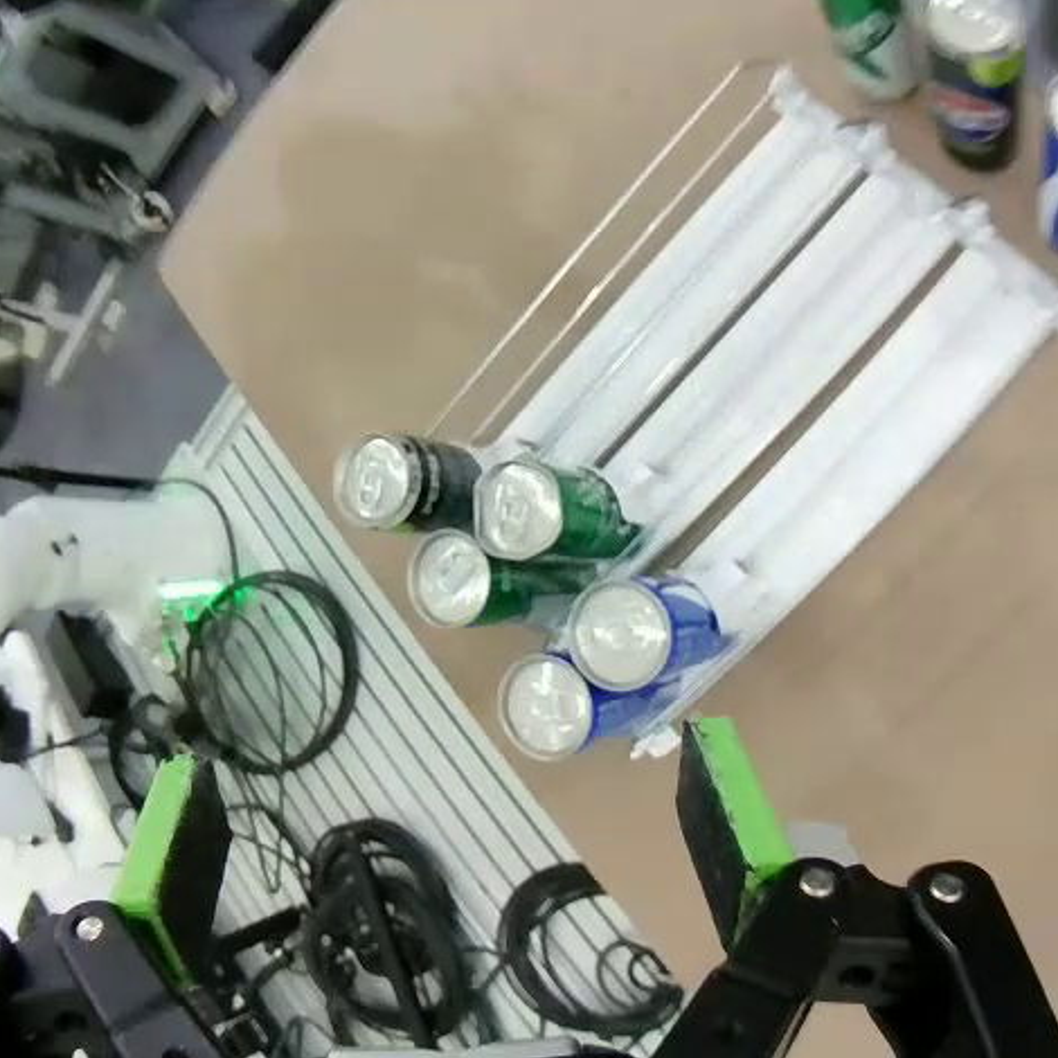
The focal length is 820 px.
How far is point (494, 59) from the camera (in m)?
0.59
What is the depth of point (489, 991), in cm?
71.9
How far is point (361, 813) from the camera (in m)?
0.82
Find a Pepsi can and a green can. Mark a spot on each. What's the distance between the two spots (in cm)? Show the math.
Pepsi can: at (638, 631), depth ≈ 36.7 cm
Green can: at (539, 509), depth ≈ 39.5 cm
Gap across the image ≈ 7.1 cm
Depth gap = 39.5 - 36.7 = 2.8 cm
Distance = √(gap across the image² + depth gap²) = √(7.1² + 2.8²) = 7.6 cm
